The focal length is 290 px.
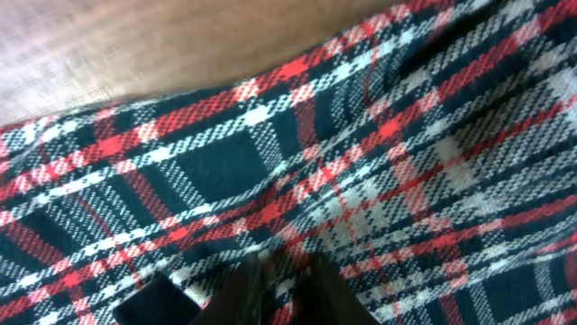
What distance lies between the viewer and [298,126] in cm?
9.2

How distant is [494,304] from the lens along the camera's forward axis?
0.104m

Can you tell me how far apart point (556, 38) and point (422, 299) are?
9.2 centimetres

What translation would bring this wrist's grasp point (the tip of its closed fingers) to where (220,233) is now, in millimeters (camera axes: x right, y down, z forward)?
(-22, -11, 1)

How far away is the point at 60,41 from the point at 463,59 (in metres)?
0.119

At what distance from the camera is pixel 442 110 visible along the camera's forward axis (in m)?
0.091

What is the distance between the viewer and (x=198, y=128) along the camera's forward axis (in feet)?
0.293

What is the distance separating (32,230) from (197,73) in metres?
0.071

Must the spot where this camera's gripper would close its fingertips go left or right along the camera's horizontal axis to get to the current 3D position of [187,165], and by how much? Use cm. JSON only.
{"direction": "left", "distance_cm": 3.0}

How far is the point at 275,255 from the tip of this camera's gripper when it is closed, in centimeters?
0.5

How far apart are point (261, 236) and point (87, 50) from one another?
77 mm

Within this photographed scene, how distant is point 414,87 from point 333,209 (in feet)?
0.152

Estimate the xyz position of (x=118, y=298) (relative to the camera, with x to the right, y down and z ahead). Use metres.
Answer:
(-0.057, 0.045, 0.098)

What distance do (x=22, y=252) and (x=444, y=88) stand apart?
0.141m

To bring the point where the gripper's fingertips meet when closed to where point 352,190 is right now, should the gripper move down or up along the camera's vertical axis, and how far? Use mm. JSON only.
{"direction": "up", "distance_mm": 25}

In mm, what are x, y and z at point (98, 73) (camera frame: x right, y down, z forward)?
(-57, -27, 86)

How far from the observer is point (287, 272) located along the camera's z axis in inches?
3.80

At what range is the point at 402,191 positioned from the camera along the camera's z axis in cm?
9.6

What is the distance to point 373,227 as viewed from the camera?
0.099 m

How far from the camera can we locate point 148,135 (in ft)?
0.291

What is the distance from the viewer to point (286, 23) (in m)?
0.087

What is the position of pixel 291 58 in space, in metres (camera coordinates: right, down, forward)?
(0.001, -0.032, 0.090)
